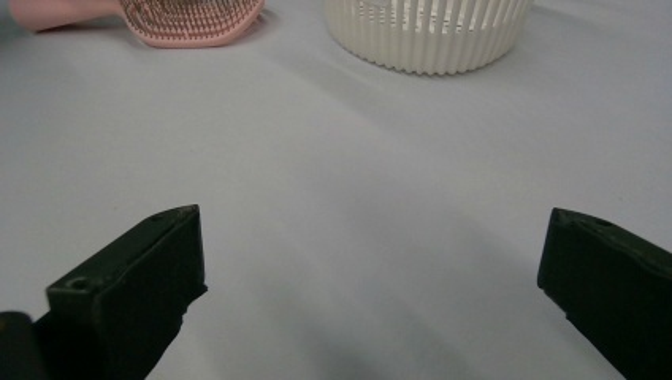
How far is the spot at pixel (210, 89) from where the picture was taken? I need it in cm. 24.1 cm
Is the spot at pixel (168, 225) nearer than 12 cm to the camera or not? yes
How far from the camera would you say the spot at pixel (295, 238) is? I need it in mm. 161 mm
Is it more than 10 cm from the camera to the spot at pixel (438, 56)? yes
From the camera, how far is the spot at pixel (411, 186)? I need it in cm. 17.5 cm
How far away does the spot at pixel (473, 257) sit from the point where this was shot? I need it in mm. 148 mm
